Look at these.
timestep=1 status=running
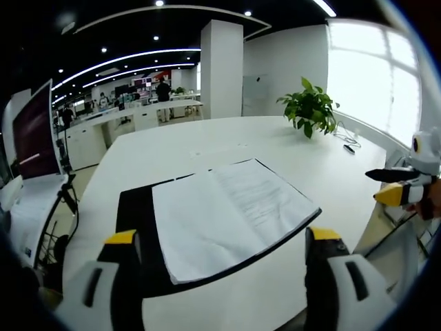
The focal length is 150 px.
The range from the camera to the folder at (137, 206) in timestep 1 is 13 in.
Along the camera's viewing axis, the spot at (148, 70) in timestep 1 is 197 in out.
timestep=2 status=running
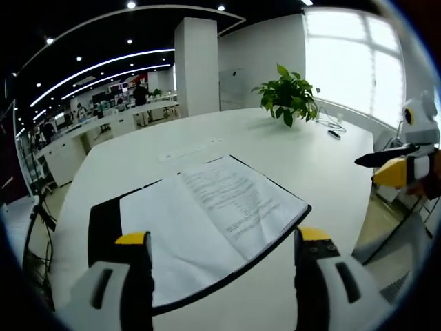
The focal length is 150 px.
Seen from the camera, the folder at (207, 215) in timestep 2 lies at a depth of 11 in.
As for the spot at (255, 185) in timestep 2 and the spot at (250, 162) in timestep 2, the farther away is the spot at (250, 162) in timestep 2.
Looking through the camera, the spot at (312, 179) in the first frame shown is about 17 in away.
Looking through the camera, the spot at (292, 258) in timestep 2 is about 7 in away.
